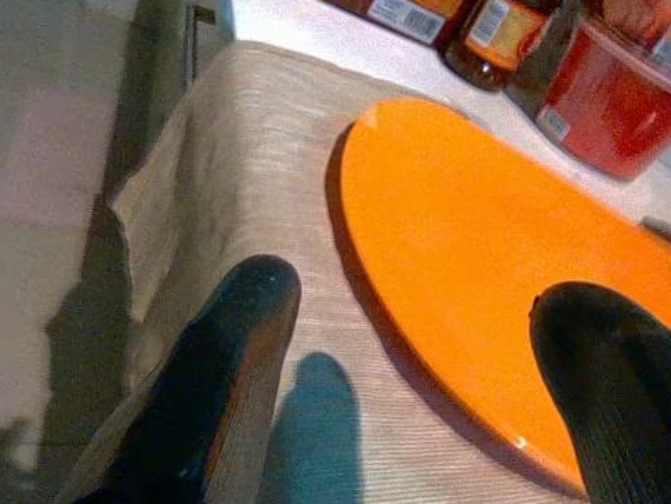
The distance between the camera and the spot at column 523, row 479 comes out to 18 cm.
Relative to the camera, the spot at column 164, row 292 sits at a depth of 29 cm.
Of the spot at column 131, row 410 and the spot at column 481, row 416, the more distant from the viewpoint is the spot at column 481, row 416.
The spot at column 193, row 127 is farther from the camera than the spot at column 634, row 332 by 25 cm.
